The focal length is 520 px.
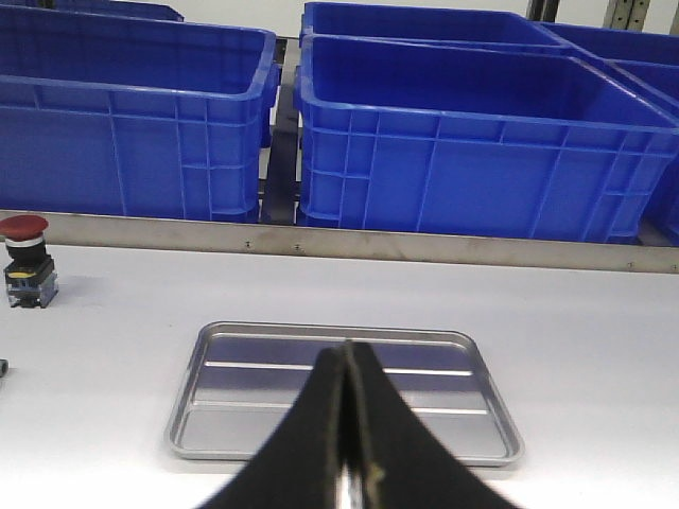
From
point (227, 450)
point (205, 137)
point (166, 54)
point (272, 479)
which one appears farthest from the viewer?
point (166, 54)

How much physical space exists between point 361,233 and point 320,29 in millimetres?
620

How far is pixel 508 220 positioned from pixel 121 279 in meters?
0.428

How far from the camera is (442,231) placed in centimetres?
61.8

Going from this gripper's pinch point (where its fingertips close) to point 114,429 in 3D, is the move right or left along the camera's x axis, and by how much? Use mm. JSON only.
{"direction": "left", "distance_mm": 151}

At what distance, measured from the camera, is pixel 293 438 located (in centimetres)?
7.8

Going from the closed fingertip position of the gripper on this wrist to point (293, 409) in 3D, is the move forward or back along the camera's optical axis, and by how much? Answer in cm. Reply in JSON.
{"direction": "back", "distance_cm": 3.1}

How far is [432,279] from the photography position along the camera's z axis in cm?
58.1

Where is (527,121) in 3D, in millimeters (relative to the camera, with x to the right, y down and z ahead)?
(193, -122, 531)

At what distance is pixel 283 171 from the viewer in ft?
2.374

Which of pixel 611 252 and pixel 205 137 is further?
pixel 611 252

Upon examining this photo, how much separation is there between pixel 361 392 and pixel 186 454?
282mm

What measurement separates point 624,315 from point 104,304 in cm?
51.4

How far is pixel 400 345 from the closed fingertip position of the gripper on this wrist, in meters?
0.354

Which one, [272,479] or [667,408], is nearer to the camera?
[272,479]

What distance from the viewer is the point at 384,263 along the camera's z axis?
0.607 meters

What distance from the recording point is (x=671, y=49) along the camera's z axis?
103.7cm

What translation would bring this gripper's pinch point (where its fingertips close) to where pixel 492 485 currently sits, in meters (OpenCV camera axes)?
(0.097, 0.123, 0.221)

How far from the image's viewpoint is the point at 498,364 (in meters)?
0.451

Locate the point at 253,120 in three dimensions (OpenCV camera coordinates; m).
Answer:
(-0.088, -0.128, 0.550)

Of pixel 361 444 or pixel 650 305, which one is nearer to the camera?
pixel 361 444

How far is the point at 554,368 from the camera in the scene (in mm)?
453

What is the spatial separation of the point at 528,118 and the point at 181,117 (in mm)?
351

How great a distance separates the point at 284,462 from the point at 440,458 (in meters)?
0.021

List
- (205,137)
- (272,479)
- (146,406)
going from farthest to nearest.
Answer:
(205,137), (146,406), (272,479)

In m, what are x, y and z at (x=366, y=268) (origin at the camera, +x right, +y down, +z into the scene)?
(0.034, 0.030, 0.592)

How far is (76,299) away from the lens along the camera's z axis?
48.8 centimetres
